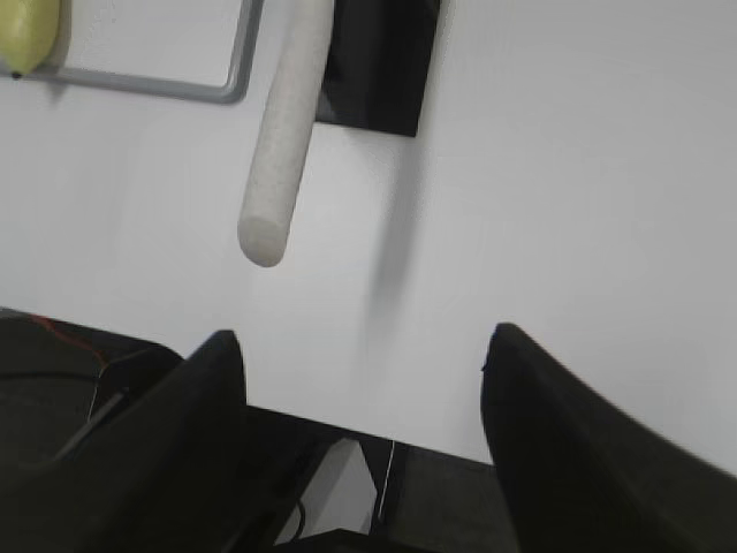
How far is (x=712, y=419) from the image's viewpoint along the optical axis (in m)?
0.32

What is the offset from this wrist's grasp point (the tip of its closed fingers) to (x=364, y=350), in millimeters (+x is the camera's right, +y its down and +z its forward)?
(-3, 33, 223)

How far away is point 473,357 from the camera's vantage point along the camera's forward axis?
13.26 inches

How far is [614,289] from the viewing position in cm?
33.1

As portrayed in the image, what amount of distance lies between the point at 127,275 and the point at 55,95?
0.436 feet

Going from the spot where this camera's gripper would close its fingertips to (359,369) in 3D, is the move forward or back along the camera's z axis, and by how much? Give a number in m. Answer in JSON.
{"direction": "forward", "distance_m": 0.223}

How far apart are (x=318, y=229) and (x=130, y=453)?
0.28 meters

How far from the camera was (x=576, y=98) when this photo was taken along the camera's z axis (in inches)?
13.49

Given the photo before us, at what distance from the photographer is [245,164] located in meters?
0.36

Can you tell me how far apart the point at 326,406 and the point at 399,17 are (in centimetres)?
24.2

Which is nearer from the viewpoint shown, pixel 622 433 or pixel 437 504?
pixel 622 433

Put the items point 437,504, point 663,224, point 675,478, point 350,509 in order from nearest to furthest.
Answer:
point 675,478 < point 663,224 < point 350,509 < point 437,504

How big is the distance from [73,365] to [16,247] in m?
1.01

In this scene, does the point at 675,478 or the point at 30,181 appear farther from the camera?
the point at 30,181

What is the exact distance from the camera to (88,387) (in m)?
1.25

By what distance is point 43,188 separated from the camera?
37.6cm

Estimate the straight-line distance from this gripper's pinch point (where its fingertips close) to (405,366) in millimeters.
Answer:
225

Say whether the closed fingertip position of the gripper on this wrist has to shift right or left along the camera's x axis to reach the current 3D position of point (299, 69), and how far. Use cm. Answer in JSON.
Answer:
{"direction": "left", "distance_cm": 2.5}

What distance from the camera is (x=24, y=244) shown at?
0.37 m

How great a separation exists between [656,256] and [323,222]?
19.8 centimetres

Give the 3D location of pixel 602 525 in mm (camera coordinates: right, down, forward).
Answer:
(27, 32, 67)

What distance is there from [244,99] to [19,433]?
124.8 cm

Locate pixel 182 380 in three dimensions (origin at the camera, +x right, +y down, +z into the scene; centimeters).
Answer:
(-3.1, 2.1, 9.4)

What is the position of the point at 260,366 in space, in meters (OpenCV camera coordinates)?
(-0.068, 0.069, 0.350)

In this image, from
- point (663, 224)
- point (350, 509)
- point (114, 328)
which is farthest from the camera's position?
point (350, 509)

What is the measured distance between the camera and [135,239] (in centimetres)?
36.5

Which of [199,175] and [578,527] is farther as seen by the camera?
[199,175]
